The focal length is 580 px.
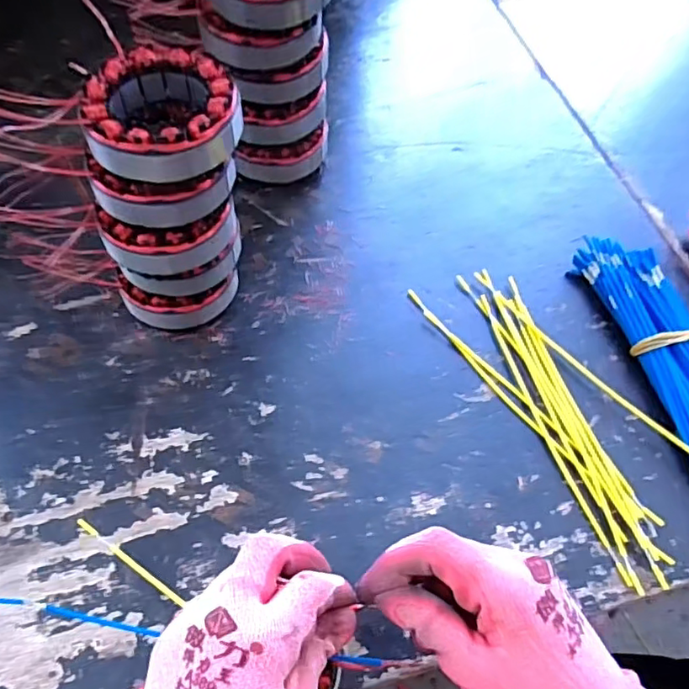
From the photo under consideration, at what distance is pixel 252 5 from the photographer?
423 mm

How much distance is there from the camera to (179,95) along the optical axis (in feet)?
1.233

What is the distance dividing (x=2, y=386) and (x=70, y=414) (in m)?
0.058

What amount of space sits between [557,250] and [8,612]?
477mm

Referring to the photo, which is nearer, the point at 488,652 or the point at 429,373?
the point at 488,652

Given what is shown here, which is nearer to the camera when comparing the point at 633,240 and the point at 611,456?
the point at 611,456

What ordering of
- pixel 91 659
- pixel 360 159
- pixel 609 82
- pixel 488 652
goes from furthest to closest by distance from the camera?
1. pixel 609 82
2. pixel 360 159
3. pixel 91 659
4. pixel 488 652

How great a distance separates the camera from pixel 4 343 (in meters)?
0.428

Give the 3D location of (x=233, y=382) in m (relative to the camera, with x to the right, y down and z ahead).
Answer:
(-0.082, 0.032, 0.418)

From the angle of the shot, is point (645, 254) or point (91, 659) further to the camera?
point (645, 254)

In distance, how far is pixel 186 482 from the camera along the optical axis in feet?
1.211

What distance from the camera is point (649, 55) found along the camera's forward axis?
641 mm

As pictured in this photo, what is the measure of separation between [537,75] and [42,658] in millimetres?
644

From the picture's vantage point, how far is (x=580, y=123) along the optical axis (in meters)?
0.586

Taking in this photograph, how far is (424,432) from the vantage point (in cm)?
40.1

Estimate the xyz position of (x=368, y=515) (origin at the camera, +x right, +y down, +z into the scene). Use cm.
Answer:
(1.5, 11.4, 36.2)

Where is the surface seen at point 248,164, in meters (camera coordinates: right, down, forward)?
(-0.083, -0.142, 0.520)

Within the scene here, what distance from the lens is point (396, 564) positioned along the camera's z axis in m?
0.254

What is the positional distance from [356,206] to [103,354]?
9.57 inches

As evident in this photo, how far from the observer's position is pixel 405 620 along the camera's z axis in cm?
25.6

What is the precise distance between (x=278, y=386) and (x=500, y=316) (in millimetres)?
177

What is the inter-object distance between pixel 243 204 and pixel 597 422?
0.336 metres

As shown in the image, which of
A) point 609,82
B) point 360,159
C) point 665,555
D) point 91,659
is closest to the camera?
point 91,659
